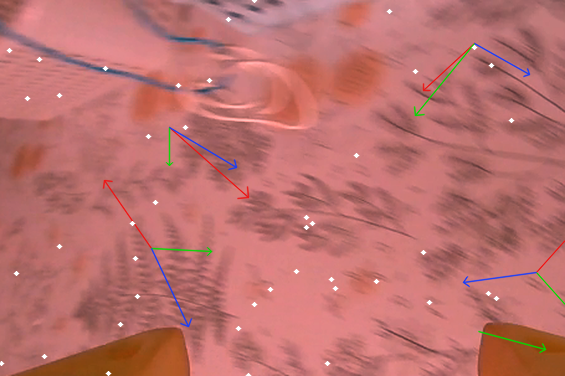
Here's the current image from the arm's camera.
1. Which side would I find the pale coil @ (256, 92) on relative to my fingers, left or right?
Left.
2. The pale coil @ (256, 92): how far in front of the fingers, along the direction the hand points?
20.2 centimetres.
